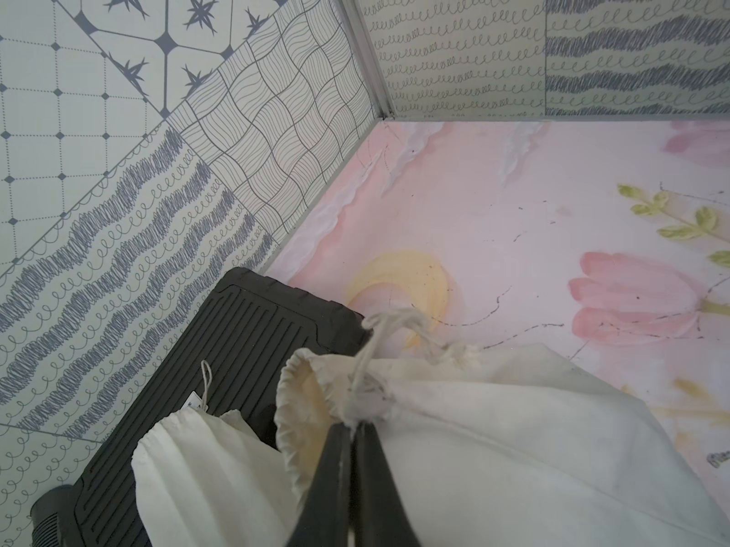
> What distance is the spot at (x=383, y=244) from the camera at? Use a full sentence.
The z-distance from the camera to the spot at (x=383, y=244) is 19.1 inches.
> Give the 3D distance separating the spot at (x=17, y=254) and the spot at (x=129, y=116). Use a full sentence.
The spot at (x=17, y=254) and the spot at (x=129, y=116) sit about 8.0 inches from each other.
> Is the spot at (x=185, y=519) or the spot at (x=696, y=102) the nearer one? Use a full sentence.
Of the spot at (x=185, y=519) and the spot at (x=696, y=102), the lower depth value goes to the spot at (x=185, y=519).
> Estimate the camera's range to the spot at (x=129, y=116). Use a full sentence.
From the viewpoint of this photo, the spot at (x=129, y=116) is 15.1 inches away.
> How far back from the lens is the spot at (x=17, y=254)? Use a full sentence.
Along the camera's viewing axis, the spot at (x=17, y=254) is 13.5 inches out.
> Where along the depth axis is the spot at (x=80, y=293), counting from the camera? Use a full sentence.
From where the picture was taken, the spot at (x=80, y=293) is about 15.7 inches away.
